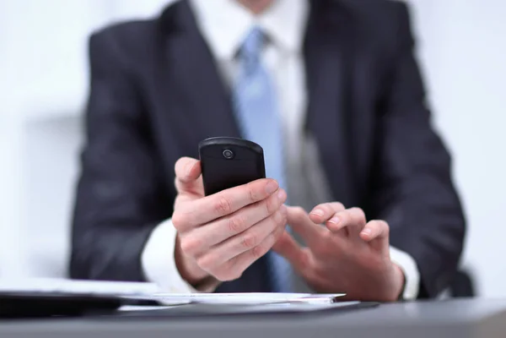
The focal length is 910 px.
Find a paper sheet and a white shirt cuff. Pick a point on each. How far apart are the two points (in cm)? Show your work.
Paper sheet: pixel (244, 298), depth: about 76.2 cm
White shirt cuff: pixel (164, 260), depth: about 103.9 cm
Gap in the image plane: about 9.5 cm
Depth gap = 103.9 - 76.2 = 27.7 cm
Straight-line distance = sqrt(gap in the image plane^2 + depth gap^2) = sqrt(9.5^2 + 27.7^2) = 29.3 cm
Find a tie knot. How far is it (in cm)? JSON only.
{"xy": [252, 45], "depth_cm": 136.6}
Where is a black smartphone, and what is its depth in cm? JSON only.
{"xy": [229, 163], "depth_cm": 83.5}
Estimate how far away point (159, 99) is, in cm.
135.4
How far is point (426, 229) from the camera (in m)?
1.182
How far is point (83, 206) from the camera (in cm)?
128.8
